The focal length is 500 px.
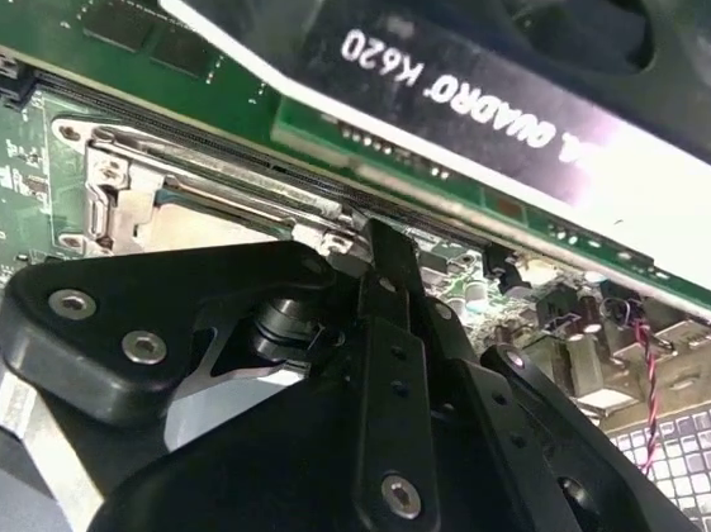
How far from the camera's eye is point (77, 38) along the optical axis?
0.288 ft

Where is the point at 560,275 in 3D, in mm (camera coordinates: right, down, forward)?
(72, 3, 176)

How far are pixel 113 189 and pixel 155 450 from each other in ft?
0.342

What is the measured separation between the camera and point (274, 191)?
15.1cm

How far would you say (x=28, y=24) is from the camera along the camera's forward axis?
0.279ft

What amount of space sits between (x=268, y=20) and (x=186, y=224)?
127mm

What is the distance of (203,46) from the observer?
10.1 centimetres

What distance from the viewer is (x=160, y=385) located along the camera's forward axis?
7.0 cm

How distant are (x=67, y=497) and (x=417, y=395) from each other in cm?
5.4

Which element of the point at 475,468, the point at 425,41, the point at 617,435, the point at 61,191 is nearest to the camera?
the point at 425,41

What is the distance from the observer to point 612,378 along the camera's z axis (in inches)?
7.34

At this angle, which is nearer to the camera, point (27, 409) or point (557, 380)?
point (27, 409)

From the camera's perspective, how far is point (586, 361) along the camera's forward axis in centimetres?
19.5

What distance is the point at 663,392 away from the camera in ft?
0.596

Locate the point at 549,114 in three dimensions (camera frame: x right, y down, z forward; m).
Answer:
(0.016, -0.012, 0.041)

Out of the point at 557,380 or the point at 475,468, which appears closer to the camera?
the point at 475,468

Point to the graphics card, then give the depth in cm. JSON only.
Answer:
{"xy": [515, 86], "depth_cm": 3.9}

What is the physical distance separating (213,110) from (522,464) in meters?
0.081
